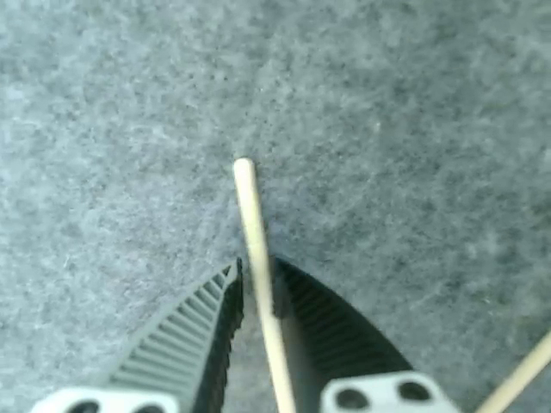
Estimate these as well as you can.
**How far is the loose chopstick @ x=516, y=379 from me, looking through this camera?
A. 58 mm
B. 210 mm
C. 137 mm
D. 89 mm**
C

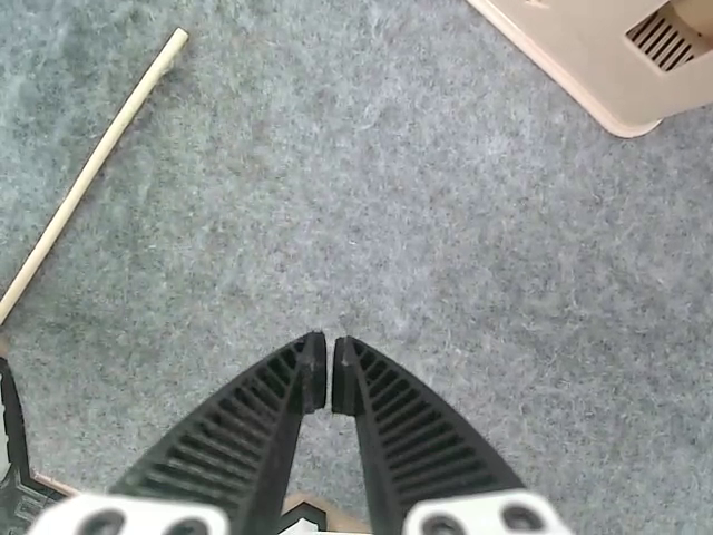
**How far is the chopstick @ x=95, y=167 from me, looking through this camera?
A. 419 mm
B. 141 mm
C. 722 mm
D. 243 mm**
D

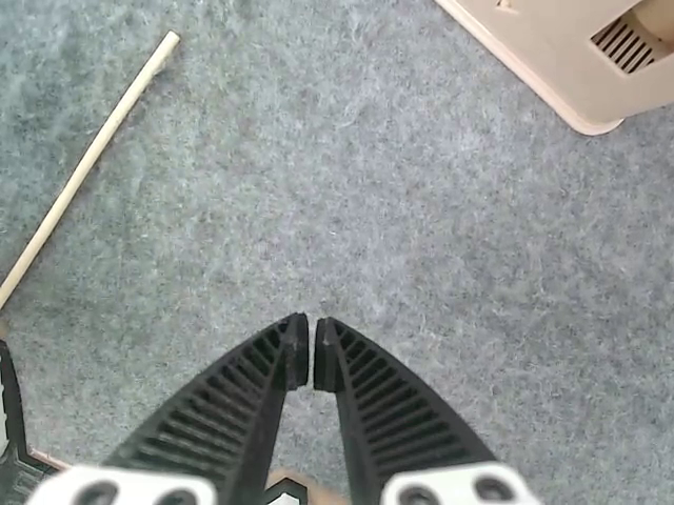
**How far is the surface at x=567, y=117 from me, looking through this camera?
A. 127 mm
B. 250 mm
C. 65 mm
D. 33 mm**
B

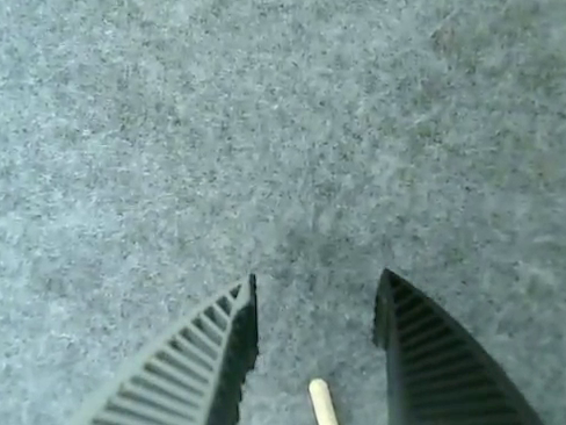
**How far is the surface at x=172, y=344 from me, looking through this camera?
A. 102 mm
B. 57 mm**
A

